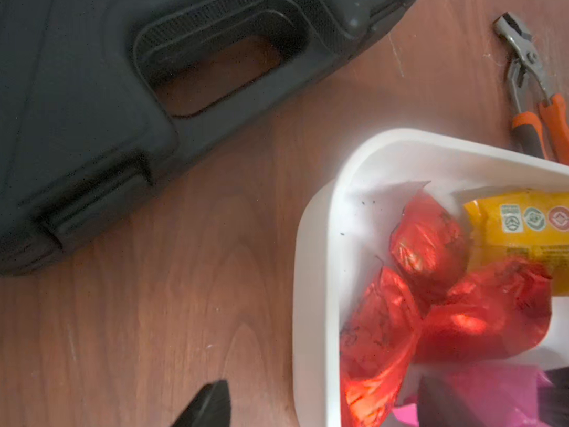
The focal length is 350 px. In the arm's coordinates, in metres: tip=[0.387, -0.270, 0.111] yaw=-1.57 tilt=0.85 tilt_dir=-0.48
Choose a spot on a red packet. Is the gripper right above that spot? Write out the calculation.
Red packet: at (431, 243)
Where the gripper would land: (238, 343)
Error right in the image ≈ 0.103 m
Error up in the image ≈ 0.049 m
Image right, in the arm's axes = (cos(yaw), sin(yaw)) = (cos(-1.57), sin(-1.57)) = (0.001, -1.000)
Image up, in the arm's axes = (-sin(yaw), cos(yaw)) = (1.000, 0.001)
Move = error right × image right + error up × image up = 0.103 × (0.001, -1.000) + 0.049 × (1.000, 0.001) = (0.049, -0.103) m
Target = tip + move = (0.387, -0.270) + (0.049, -0.103) = (0.436, -0.373) m
Length of the move = √(0.049² + (-0.103)²) = 0.114 m
Lined up (within 0.02 m)? 0.114 ≥ 0.02, so no
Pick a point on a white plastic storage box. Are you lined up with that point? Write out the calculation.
White plastic storage box: at (360, 202)
Where the gripper would land: (238, 343)
Error right in the image ≈ 0.069 m
Error up in the image ≈ 0.073 m
Image right, in the arm's axes = (cos(yaw), sin(yaw)) = (cos(-1.57), sin(-1.57)) = (0.001, -1.000)
Image up, in the arm's axes = (-sin(yaw), cos(yaw)) = (1.000, 0.001)
Move = error right × image right + error up × image up = 0.069 × (0.001, -1.000) + 0.073 × (1.000, 0.001) = (0.073, -0.069) m
Target = tip + move = (0.387, -0.270) + (0.073, -0.069) = (0.460, -0.339) m
Length of the move = √(0.073² + (-0.069)²) = 0.100 m
Lined up (within 0.02 m)? 0.100 ≥ 0.02, so no
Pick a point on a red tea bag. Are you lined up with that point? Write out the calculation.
Red tea bag: at (490, 320)
Where the gripper would land: (238, 343)
Error right in the image ≈ 0.123 m
Error up in the image ≈ 0.009 m
Image right, in the arm's axes = (cos(yaw), sin(yaw)) = (cos(-1.57), sin(-1.57)) = (0.001, -1.000)
Image up, in the arm's axes = (-sin(yaw), cos(yaw)) = (1.000, 0.001)
Move = error right × image right + error up × image up = 0.123 × (0.001, -1.000) + 0.009 × (1.000, 0.001) = (0.009, -0.123) m
Target = tip + move = (0.387, -0.270) + (0.009, -0.123) = (0.396, -0.393) m
Length of the move = √(0.009² + (-0.123)²) = 0.123 m
Lined up (within 0.02 m)? 0.123 ≥ 0.02, so no
